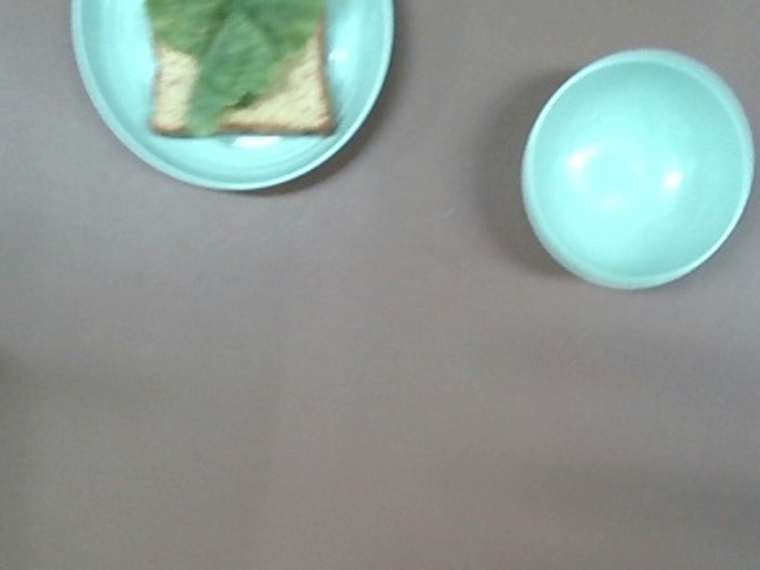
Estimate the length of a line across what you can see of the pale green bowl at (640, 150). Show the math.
Real span ~ 14.0 cm
Edge pixels: (638, 50), (638, 286)
Span in the image = 286 - 50 = 236 px
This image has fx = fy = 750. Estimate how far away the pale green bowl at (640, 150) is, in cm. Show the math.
Distance = focal length * real span / span in the image = 750 * 14.0 / 236 = 44.5 cm
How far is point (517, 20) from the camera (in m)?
0.478
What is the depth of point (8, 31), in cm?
48.3
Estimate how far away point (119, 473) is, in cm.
53.6
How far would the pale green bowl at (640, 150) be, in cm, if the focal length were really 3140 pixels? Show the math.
Distance = focal length * real span / span in the image = 3140 * 14.0 / 236 = 186.3 cm
